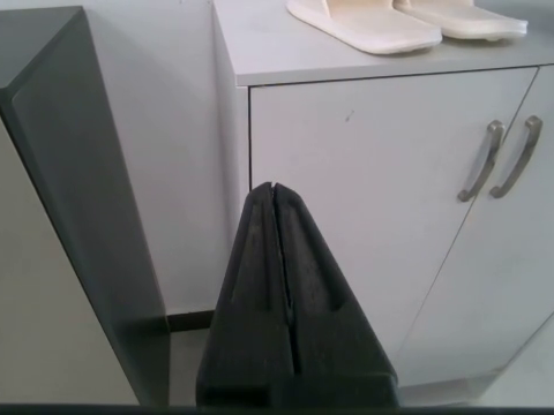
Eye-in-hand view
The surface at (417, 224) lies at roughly 40 centimetres from the camera.
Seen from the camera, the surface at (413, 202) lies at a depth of 38 centimetres.
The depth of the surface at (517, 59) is 29 centimetres.
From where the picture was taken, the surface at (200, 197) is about 66 centimetres away.
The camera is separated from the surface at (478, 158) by 35 centimetres.
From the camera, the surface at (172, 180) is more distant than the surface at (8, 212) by 32 centimetres.
